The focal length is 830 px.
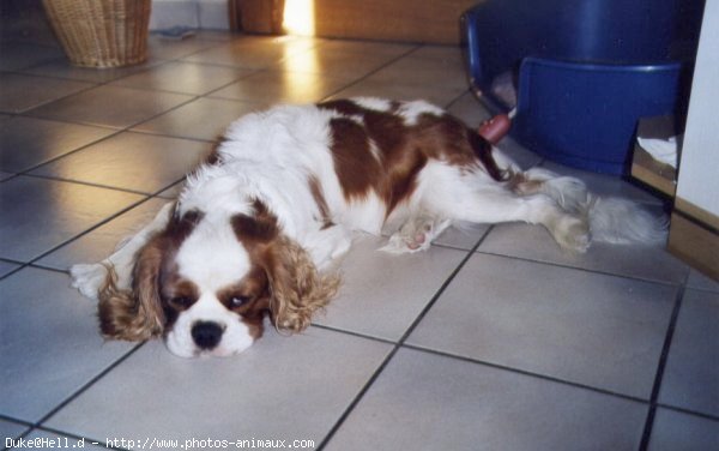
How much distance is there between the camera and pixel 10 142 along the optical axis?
125 inches

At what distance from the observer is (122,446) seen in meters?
1.57

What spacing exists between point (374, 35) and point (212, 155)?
2675 millimetres

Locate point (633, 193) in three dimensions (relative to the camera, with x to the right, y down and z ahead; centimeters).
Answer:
(87, -10, 266)

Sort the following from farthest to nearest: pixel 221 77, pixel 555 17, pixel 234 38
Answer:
1. pixel 234 38
2. pixel 221 77
3. pixel 555 17

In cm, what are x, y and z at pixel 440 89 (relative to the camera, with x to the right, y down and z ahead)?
(37, -61, 377)

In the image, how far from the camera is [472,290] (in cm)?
210

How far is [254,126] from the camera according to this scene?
90.0 inches

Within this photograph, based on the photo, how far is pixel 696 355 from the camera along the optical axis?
1.79 metres

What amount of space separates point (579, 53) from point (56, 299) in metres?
2.36

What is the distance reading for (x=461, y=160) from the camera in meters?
2.43

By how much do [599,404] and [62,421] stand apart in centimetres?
106

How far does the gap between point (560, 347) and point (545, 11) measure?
1954mm

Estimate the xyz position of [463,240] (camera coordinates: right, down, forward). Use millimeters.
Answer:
(298, 43, 2396)

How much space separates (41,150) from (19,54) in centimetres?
173

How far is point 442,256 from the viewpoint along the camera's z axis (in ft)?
7.56

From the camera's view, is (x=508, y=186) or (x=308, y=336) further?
(x=508, y=186)

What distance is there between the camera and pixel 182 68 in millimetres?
4191

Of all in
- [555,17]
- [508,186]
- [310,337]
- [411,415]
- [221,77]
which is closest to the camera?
[411,415]

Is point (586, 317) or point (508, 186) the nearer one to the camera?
point (586, 317)

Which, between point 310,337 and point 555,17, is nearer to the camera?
point 310,337

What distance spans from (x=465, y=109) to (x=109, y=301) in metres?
1.98

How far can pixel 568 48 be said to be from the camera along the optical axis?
3.47 m
